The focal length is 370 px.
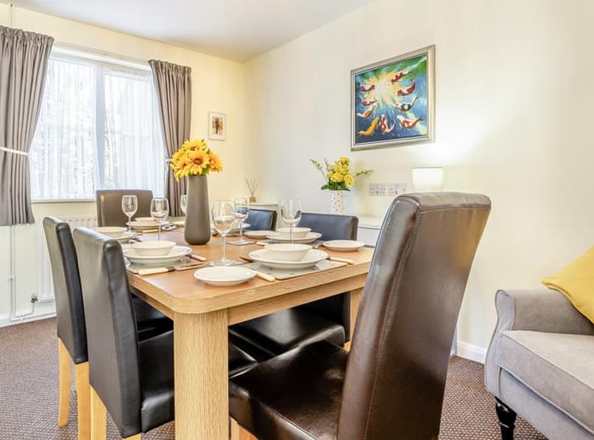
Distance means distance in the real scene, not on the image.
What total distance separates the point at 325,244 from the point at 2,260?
2715 mm

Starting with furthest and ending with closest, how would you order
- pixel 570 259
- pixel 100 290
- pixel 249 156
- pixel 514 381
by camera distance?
pixel 249 156, pixel 570 259, pixel 514 381, pixel 100 290

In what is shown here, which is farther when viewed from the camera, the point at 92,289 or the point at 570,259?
the point at 570,259

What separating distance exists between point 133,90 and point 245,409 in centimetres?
331

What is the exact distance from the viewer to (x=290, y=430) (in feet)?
2.90

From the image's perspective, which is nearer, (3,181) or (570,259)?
(570,259)

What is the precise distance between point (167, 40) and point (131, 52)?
373 mm

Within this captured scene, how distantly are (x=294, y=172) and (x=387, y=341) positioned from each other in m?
3.04

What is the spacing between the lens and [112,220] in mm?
2381

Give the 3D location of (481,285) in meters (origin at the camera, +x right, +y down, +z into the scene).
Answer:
(1.15, 0.41, 2.47)

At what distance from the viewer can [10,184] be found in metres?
2.66

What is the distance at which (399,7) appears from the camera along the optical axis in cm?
276

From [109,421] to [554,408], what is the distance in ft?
6.00

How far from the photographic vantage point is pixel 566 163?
2094mm

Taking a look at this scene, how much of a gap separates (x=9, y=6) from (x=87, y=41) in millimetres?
569

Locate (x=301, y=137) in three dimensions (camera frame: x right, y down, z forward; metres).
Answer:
(0.03, -0.80, 3.58)

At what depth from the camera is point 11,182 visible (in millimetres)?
2662

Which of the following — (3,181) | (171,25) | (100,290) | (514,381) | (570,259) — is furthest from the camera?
(171,25)

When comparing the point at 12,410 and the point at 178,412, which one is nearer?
the point at 178,412

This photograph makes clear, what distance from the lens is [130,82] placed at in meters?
3.40

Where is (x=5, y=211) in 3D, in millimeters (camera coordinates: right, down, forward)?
(-2221, -66, 2644)

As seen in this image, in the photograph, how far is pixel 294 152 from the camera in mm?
3669

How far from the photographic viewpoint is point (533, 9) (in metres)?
2.16
